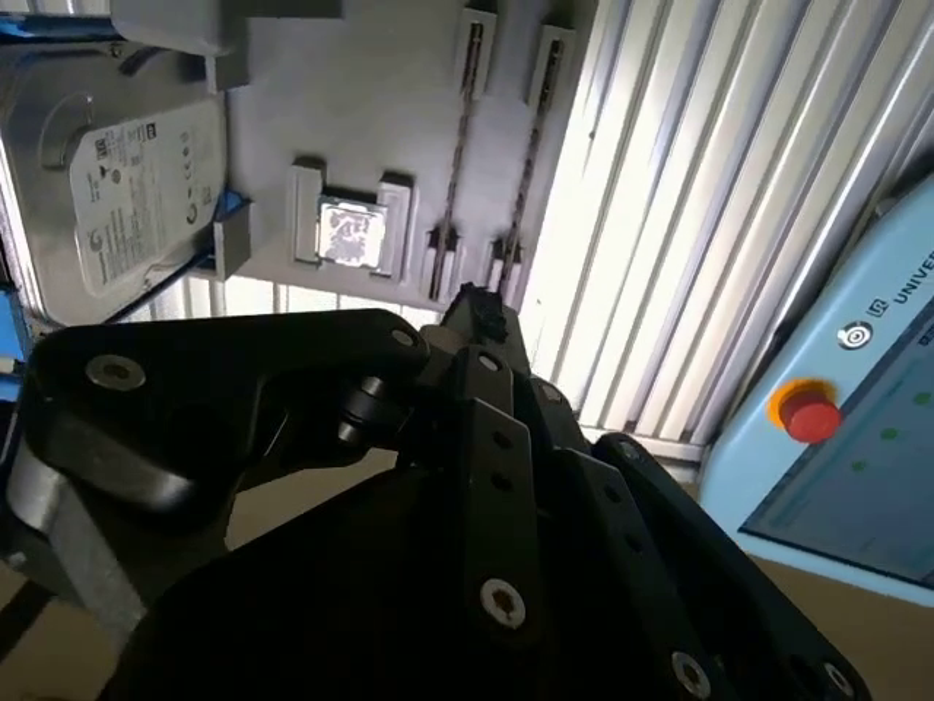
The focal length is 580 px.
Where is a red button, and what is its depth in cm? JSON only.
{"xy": [812, 419], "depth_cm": 31.8}
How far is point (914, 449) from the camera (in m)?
0.353
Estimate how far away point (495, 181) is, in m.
0.304
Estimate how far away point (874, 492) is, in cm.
37.1
